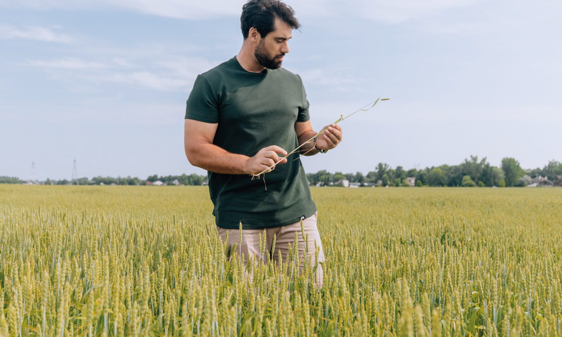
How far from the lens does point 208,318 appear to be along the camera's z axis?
1.13 metres

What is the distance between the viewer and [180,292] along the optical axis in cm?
172

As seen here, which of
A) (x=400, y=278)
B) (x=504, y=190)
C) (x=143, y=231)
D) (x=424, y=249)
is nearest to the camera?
(x=400, y=278)

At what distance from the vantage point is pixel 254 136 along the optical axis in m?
2.81

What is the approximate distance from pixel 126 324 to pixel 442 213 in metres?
7.79

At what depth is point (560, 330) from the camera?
1.64m

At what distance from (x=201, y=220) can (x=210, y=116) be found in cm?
428

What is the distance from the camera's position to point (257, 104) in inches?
111

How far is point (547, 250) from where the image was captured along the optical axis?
4523 mm

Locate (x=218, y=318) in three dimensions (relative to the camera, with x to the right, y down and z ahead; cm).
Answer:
(-24, 58, 166)

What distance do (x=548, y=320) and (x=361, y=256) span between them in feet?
3.62

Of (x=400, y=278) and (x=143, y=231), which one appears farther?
(x=143, y=231)

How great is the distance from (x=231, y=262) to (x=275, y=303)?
899 millimetres

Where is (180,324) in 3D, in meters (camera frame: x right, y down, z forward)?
(-0.44, 0.69, 1.90)

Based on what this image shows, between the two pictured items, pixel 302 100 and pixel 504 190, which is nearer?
pixel 302 100

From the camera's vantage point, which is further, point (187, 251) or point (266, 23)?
point (187, 251)

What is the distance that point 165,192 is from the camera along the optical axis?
71.2ft

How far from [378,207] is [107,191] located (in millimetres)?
15909

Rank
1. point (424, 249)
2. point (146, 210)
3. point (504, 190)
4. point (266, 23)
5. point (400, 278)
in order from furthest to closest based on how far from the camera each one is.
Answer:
point (504, 190) → point (146, 210) → point (424, 249) → point (266, 23) → point (400, 278)

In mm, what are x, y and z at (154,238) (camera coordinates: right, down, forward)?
(-1048, 579, 3578)

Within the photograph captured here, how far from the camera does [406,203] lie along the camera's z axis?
1324 cm

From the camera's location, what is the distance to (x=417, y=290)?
2.30 meters

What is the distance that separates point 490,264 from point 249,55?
8.24 feet
